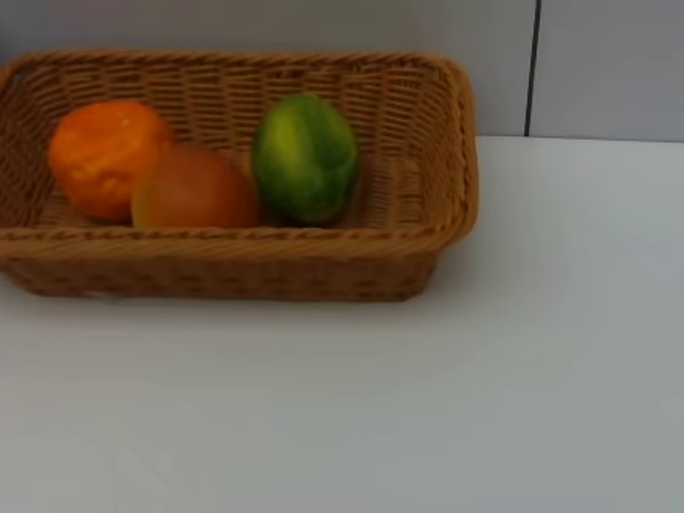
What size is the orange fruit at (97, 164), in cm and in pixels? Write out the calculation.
True size ≈ 7.0 cm
Opposite edges: (73, 205), (135, 101)
Size in pixels = sqrt((135 - 73)^2 + (205 - 101)^2) = 121 px
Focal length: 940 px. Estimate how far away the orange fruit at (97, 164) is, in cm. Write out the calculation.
Depth = focal length * true size / size in pixels = 940 * 7.0 / 121 = 54.4 cm
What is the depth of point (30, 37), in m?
0.61
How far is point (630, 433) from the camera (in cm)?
48.6
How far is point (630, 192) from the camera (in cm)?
62.3
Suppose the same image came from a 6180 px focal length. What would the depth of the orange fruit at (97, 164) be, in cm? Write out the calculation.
Depth = focal length * true size / size in pixels = 6180 * 7.0 / 121 = 357.5 cm
